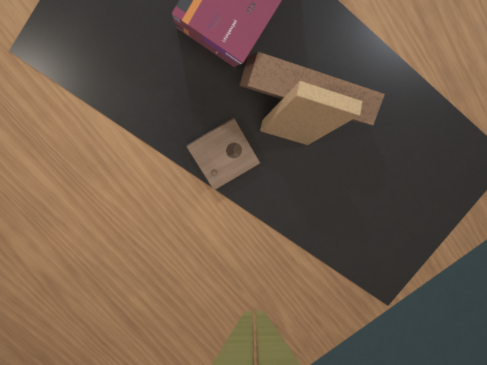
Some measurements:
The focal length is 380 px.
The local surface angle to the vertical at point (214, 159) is 90°.
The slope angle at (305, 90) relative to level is 22°.
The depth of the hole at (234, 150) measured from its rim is 0.5 inches.
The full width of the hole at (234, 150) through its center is 0.7 inches.
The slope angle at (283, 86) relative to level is 0°.
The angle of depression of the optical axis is 74°.
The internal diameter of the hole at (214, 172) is 0.3 inches.
